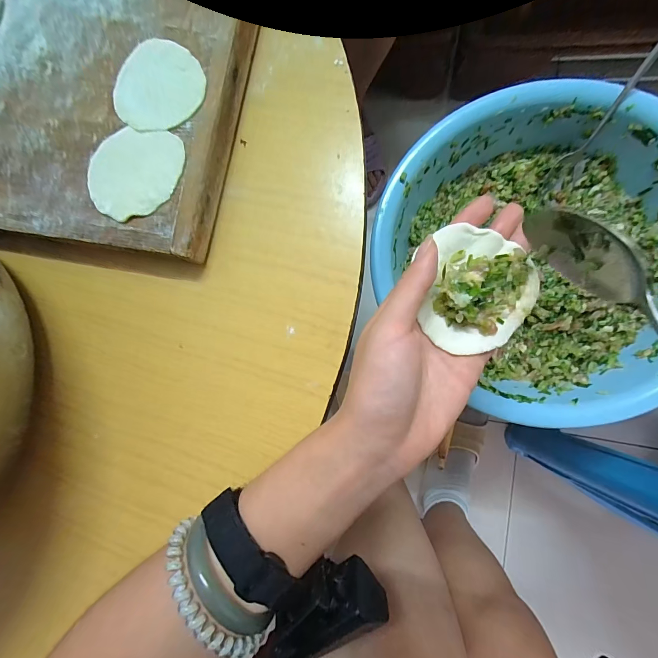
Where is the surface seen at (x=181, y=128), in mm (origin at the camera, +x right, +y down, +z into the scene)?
(-108, -147, 247)

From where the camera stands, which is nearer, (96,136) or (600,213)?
(96,136)

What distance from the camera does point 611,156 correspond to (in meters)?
0.37

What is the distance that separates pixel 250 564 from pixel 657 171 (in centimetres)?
49.9

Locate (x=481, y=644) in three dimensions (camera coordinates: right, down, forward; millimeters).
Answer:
(118, 246, 263)

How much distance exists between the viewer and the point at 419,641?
236mm

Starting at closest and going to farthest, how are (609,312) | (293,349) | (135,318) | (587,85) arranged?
1. (293,349)
2. (135,318)
3. (587,85)
4. (609,312)

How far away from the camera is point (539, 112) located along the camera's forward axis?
353mm

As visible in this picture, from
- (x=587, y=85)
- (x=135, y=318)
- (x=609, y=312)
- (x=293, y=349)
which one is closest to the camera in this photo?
(x=293, y=349)

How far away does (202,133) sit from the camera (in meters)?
0.24

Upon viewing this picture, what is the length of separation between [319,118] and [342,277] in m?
0.13

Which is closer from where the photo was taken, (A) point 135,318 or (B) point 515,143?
(A) point 135,318

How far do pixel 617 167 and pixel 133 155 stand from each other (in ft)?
1.57

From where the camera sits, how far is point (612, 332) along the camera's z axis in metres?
0.38

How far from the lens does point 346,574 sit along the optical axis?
203 millimetres

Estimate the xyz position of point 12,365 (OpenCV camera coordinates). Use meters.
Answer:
(-0.221, 0.025, 0.235)

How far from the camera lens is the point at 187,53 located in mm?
248

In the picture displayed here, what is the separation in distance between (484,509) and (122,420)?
716mm

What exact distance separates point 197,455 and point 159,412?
46mm

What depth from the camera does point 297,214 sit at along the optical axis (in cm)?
25.7

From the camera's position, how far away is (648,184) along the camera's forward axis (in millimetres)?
355

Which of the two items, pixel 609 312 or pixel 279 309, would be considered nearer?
pixel 279 309

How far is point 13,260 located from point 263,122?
0.25m
